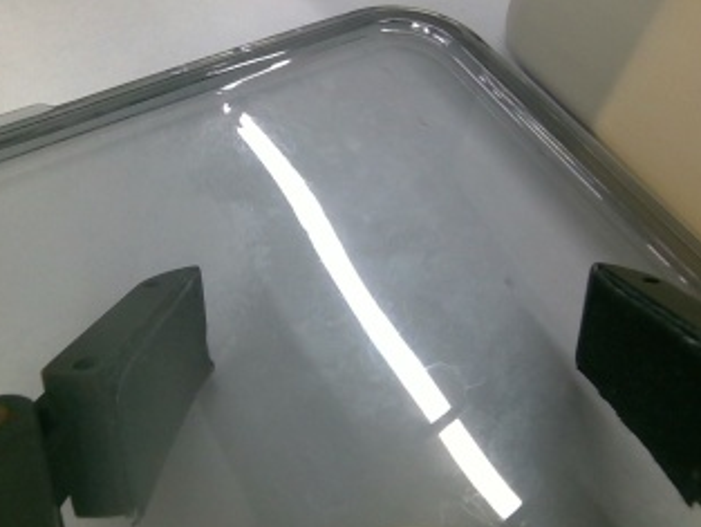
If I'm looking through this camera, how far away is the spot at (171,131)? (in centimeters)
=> 13.8 cm
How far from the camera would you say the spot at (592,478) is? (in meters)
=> 0.095 m
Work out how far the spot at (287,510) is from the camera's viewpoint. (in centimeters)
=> 9.2 cm
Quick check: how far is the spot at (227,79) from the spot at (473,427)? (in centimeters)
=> 11.9 cm
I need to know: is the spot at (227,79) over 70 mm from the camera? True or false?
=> true
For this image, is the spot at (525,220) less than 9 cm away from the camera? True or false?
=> false
